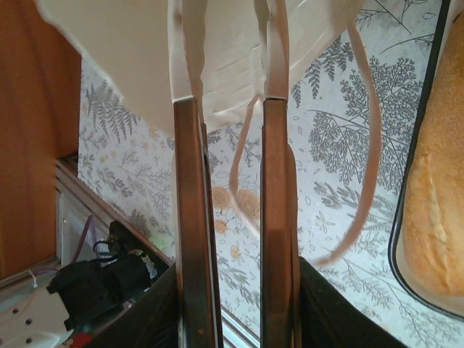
In the left-right direction, how far is the baguette at (436, 210) from the fingers? Give it in m. Answer in JSON. Use signs: + is right. -> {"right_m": 0.12}
how far ahead along the gripper direction is the baguette at (436, 210)
Give it in m. Answer in JSON. -> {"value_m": 0.08}
